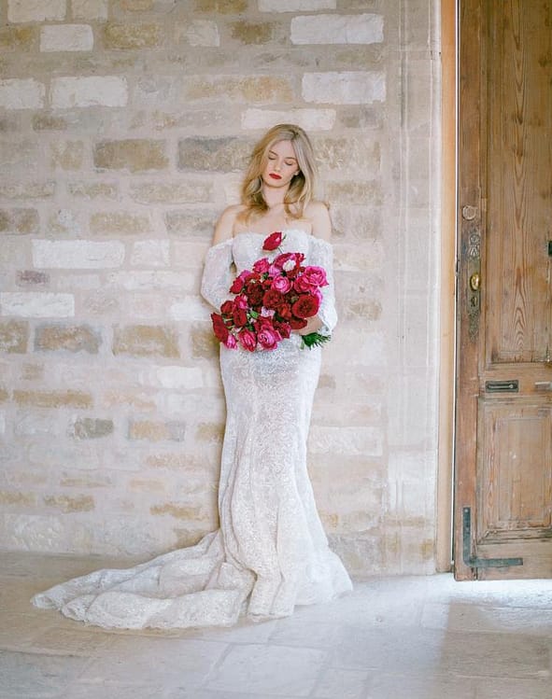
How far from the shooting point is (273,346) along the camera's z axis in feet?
11.9

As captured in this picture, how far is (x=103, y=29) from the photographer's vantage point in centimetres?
415

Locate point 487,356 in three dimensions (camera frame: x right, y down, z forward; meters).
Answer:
(0.92, 0.03, 4.04)

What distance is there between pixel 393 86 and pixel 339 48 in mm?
284

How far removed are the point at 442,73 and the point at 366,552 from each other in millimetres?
2122

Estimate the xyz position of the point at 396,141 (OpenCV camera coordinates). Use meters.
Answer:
(0.52, -0.89, 3.97)

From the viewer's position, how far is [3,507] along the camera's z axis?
4.44 meters

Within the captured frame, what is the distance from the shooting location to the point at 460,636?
3.44 m

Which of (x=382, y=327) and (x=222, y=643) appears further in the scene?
(x=382, y=327)

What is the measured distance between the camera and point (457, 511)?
161 inches

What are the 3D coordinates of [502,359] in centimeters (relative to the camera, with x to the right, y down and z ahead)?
(99, 4, 404)

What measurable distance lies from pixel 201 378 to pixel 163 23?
1.59 metres

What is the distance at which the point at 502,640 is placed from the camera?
11.2 feet

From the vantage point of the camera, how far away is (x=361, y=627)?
3.54 meters

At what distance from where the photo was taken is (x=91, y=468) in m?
4.35

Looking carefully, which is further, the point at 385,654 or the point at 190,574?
the point at 190,574

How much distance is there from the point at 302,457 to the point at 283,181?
117 cm

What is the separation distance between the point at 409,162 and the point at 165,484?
182 centimetres

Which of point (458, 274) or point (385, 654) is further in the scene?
point (458, 274)

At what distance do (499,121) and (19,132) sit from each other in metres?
2.16

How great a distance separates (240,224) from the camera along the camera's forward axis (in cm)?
399
